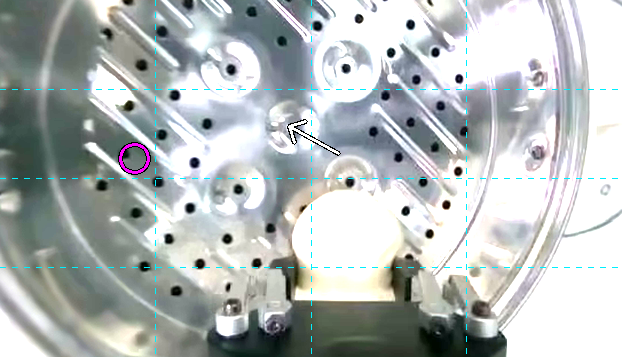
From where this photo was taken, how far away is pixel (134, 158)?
Approx. 22.4 cm.

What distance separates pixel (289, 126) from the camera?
Approx. 23.5 cm.

